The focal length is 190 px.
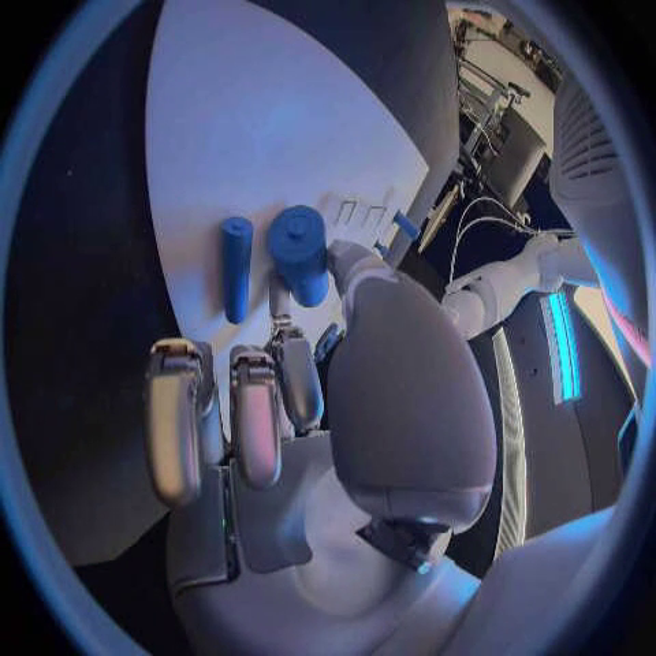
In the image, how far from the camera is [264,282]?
5.14 inches

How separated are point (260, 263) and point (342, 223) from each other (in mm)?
72

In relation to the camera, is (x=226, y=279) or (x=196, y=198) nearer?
(x=196, y=198)

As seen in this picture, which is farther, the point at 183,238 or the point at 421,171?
the point at 421,171

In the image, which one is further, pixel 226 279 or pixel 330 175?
pixel 330 175

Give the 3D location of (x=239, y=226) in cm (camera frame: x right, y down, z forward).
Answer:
(-3.9, -3.8, 7.5)

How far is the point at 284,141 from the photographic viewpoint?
7.3 centimetres

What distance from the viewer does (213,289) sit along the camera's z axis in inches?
3.74

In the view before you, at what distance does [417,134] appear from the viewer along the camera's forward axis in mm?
161

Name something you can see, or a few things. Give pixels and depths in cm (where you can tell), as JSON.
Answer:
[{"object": "thinner blue peg", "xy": [234, 268], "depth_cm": 8.2}, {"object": "thick blue cylinder", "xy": [301, 252]}]

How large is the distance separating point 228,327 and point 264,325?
44mm

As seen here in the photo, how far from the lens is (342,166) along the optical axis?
0.378 ft

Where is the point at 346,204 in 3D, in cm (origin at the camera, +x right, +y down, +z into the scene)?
(1.7, -7.5, 12.7)

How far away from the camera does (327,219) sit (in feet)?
0.450

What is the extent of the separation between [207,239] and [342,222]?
0.104 meters

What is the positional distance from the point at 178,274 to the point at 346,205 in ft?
0.385

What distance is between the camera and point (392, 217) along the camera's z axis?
260 mm

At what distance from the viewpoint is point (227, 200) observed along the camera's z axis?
7.1 centimetres
